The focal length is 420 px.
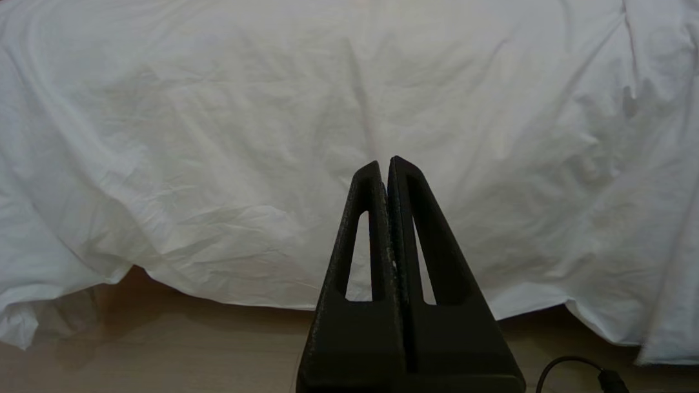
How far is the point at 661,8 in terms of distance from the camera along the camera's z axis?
0.454m

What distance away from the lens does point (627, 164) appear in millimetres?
489

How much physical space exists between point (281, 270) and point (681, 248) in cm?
47.8

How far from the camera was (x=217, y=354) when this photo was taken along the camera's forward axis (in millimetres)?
825

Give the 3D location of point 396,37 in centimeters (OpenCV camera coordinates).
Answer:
(5.6, -18.9, 50.0)

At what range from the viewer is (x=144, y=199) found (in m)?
0.556

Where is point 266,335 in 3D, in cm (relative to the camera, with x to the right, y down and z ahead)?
(-16.5, 27.9, 84.5)

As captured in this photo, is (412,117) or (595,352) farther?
(595,352)

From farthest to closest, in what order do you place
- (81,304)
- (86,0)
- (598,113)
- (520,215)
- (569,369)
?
(81,304), (569,369), (86,0), (520,215), (598,113)

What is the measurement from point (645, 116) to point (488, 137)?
16.9 cm

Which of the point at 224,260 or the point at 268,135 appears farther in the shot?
the point at 224,260

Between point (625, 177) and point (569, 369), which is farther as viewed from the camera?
point (569, 369)

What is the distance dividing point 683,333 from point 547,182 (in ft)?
0.777

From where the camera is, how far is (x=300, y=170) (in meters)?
0.532

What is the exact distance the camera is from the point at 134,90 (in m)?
0.538

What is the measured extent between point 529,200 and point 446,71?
182 millimetres

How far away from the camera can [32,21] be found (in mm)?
581

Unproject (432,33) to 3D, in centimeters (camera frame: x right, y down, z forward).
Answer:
(9.8, -19.3, 49.6)

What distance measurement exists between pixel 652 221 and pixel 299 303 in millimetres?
477

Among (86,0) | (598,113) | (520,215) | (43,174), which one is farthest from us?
(86,0)

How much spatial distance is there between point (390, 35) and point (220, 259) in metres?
0.369

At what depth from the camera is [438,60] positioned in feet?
1.614

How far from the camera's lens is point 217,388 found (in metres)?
0.772
